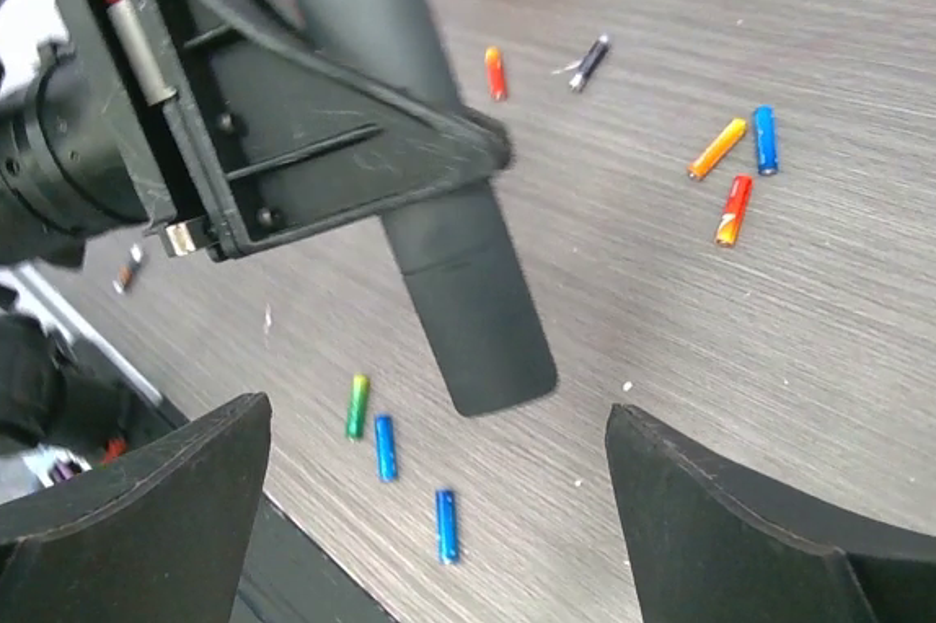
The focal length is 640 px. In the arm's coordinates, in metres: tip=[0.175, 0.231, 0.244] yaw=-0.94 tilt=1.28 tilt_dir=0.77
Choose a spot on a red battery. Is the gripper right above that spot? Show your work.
Red battery: pixel (494, 61)
Going straight down, the gripper lands at: (627, 516)
Error right in the picture ≈ -0.062 m
Error up in the picture ≈ 0.326 m
Picture right, in the arm's axes = (cos(yaw), sin(yaw)) = (cos(-0.94), sin(-0.94)) = (0.590, -0.808)
Picture up, in the arm's axes = (-sin(yaw), cos(yaw)) = (0.808, 0.590)
Move = error right × picture right + error up × picture up = -0.062 × (0.590, -0.808) + 0.326 × (0.808, 0.590) = (0.227, 0.242) m
Goal = tip + move = (0.175, 0.231) + (0.227, 0.242) = (0.402, 0.473) m
Distance to move = √(0.227² + 0.242²) = 0.332 m
Lined up (within 0.02 m)? 0.332 ≥ 0.02, so no
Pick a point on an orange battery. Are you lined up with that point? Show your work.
Orange battery: pixel (732, 134)
Going straight down, the gripper lands at: (627, 516)
Error right in the picture ≈ 0.086 m
Error up in the picture ≈ 0.216 m
Picture right, in the arm's axes = (cos(yaw), sin(yaw)) = (cos(-0.94), sin(-0.94)) = (0.590, -0.808)
Picture up, in the arm's axes = (-sin(yaw), cos(yaw)) = (0.808, 0.590)
Move = error right × picture right + error up × picture up = 0.086 × (0.590, -0.808) + 0.216 × (0.808, 0.590) = (0.225, 0.058) m
Goal = tip + move = (0.175, 0.231) + (0.225, 0.058) = (0.400, 0.289) m
Distance to move = √(0.225² + 0.058²) = 0.232 m
Lined up (within 0.02 m)? 0.232 ≥ 0.02, so no
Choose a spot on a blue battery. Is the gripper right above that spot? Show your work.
Blue battery: pixel (765, 114)
Going straight down, the gripper lands at: (627, 516)
Error right in the picture ≈ 0.105 m
Error up in the picture ≈ 0.223 m
Picture right, in the arm's axes = (cos(yaw), sin(yaw)) = (cos(-0.94), sin(-0.94)) = (0.590, -0.808)
Picture up, in the arm's axes = (-sin(yaw), cos(yaw)) = (0.808, 0.590)
Move = error right × picture right + error up × picture up = 0.105 × (0.590, -0.808) + 0.223 × (0.808, 0.590) = (0.242, 0.047) m
Goal = tip + move = (0.175, 0.231) + (0.242, 0.047) = (0.417, 0.278) m
Distance to move = √(0.242² + 0.047²) = 0.247 m
Lined up (within 0.02 m)? 0.247 ≥ 0.02, so no
